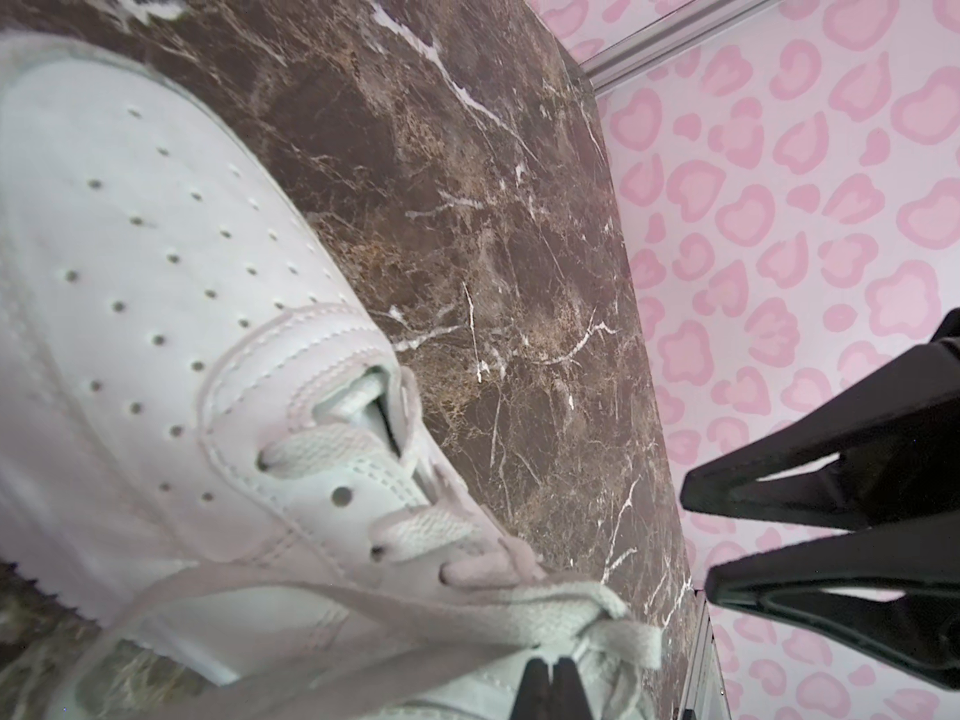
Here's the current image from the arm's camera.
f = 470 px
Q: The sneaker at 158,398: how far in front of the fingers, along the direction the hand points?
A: The sneaker at 158,398: 0.014 meters.
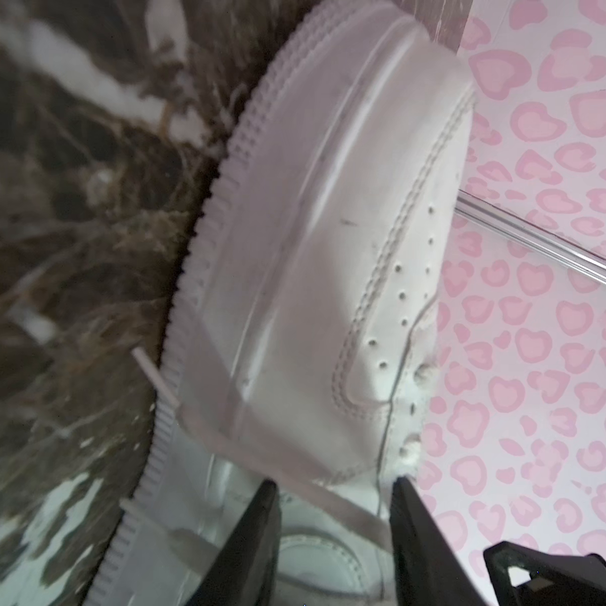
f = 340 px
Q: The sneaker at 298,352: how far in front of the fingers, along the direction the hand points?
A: The sneaker at 298,352: 0.012 meters.
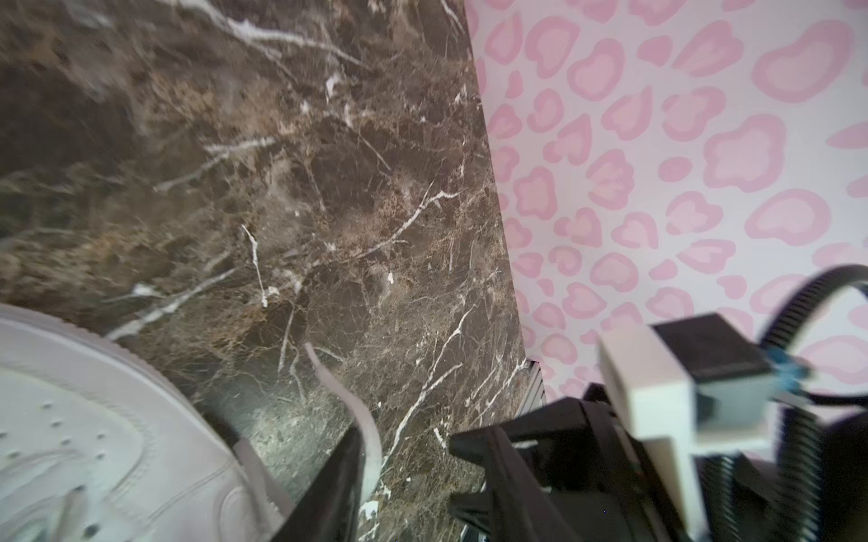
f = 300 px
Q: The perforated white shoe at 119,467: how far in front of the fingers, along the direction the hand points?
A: The perforated white shoe at 119,467: 0.011 meters.
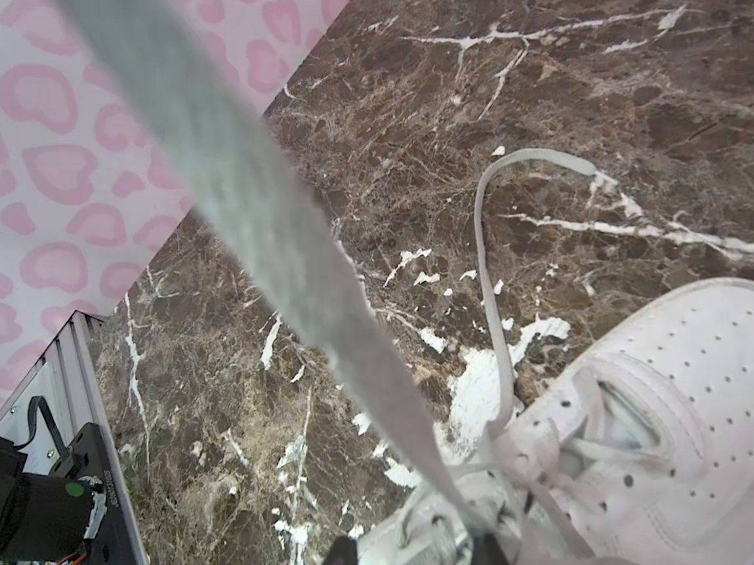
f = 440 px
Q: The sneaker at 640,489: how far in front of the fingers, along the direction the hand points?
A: The sneaker at 640,489: 0.050 meters.
